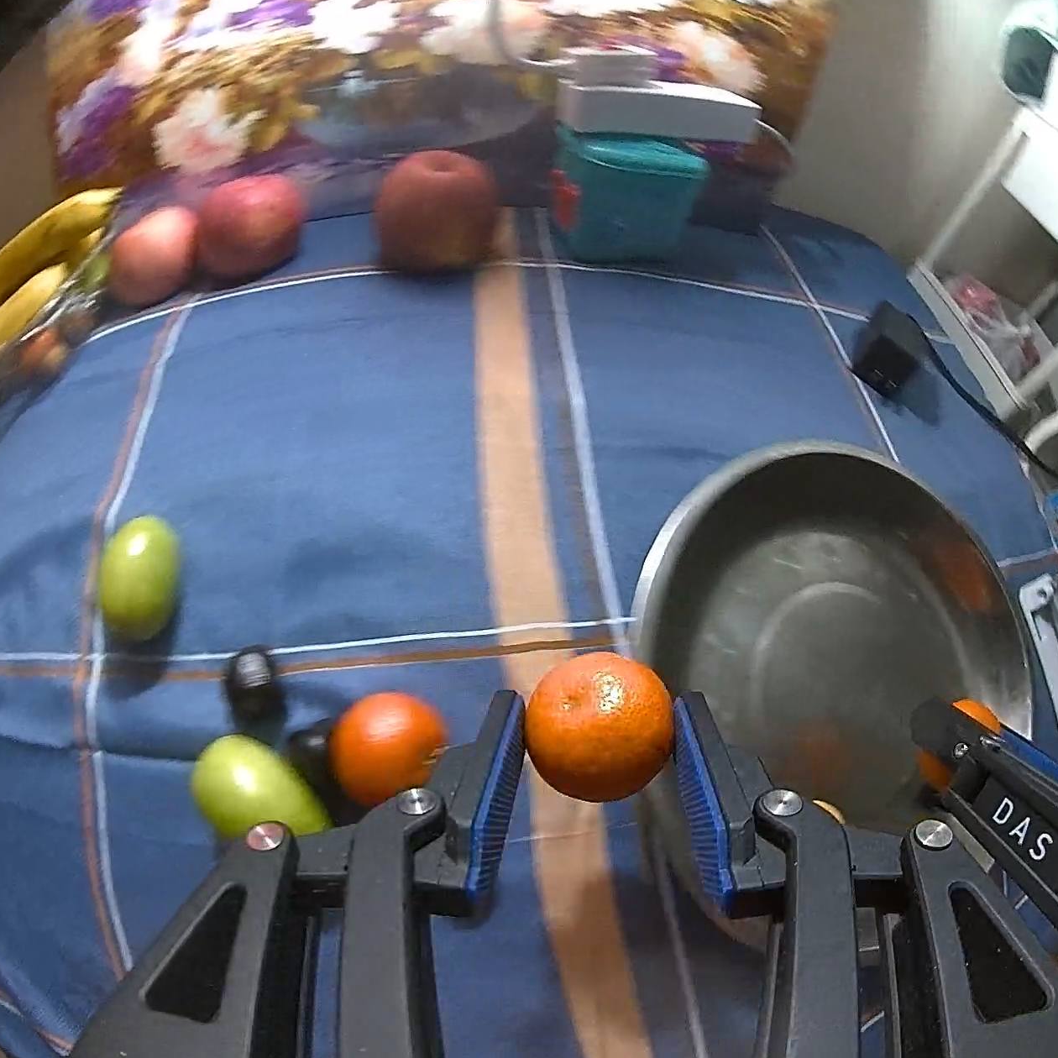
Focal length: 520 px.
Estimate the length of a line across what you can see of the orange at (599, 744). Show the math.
Physical span ~ 3.5 cm
Edge pixels: (599, 652), (599, 801)
Span in pixels = 801 - 652 = 149 px
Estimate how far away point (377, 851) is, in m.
0.065
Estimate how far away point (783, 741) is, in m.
0.199
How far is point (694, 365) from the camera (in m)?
0.266
